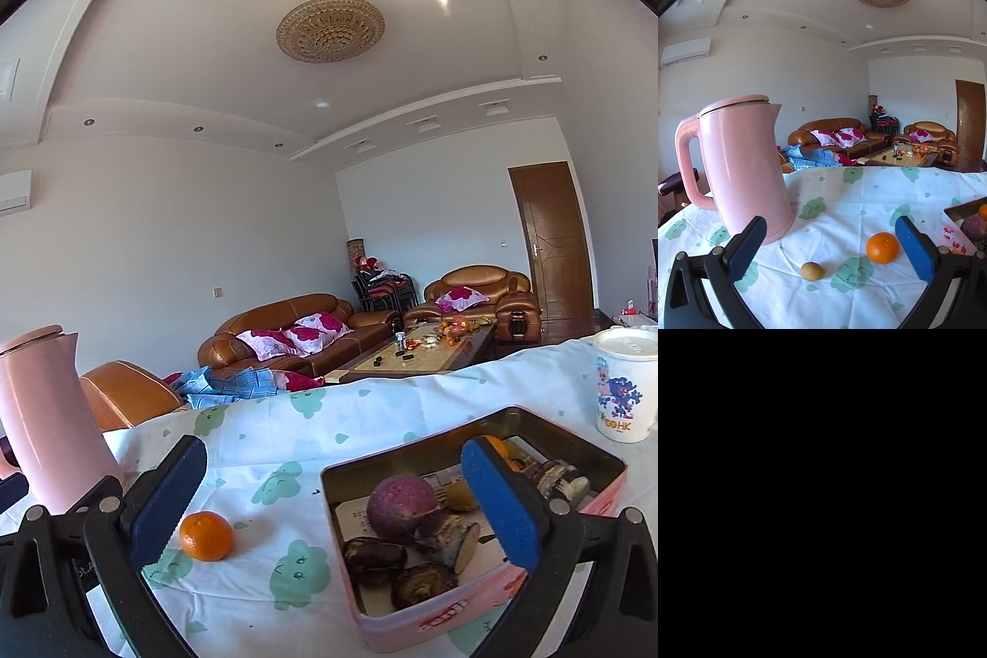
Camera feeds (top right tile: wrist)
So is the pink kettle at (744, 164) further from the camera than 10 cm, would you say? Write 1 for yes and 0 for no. 1
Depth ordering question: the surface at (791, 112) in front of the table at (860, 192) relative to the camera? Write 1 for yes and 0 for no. 0
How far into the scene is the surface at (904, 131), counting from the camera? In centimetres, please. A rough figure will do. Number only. 347
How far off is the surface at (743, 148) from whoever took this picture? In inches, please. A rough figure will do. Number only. 8
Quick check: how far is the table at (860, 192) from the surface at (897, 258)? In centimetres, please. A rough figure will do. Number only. 16
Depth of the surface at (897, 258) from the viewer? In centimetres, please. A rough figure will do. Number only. 17
